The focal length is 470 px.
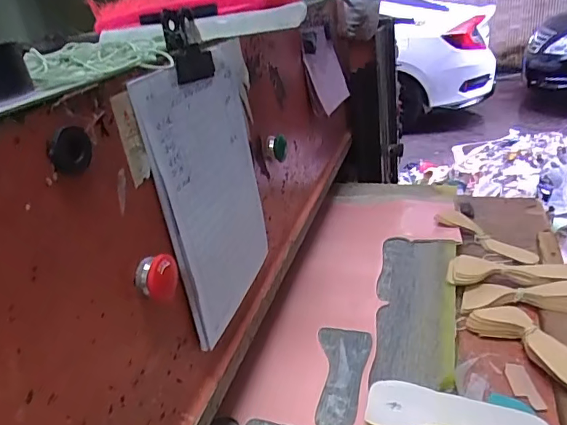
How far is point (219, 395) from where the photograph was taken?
0.497m

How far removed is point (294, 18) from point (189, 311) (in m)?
0.327

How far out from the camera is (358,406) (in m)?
0.561

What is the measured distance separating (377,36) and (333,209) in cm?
43.6

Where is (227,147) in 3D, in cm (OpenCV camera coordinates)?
(-6.1, -7.1, 52.0)

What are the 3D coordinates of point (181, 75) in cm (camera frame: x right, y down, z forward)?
(-9.4, -12.6, 43.7)

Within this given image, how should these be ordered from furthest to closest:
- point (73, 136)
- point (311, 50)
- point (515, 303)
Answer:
point (311, 50) → point (515, 303) → point (73, 136)

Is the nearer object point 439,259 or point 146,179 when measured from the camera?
point 146,179

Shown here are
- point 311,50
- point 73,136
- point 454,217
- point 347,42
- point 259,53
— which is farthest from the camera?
point 347,42

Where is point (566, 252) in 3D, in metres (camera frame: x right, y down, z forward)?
(1.396, 0.198, 2.331)

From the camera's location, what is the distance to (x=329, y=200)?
1072 millimetres

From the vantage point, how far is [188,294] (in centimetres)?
44.5

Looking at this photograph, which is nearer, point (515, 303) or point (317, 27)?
point (515, 303)

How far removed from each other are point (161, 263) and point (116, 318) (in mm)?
54

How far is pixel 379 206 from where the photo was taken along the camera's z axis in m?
1.027

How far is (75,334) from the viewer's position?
12.68 inches

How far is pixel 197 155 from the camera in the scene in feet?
1.488

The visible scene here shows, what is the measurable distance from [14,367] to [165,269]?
136 millimetres

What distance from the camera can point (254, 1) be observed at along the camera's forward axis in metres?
0.679

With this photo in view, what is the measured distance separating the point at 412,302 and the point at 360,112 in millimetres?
561

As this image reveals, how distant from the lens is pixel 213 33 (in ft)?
1.621

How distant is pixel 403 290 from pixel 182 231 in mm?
448

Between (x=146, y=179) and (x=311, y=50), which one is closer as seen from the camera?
(x=146, y=179)
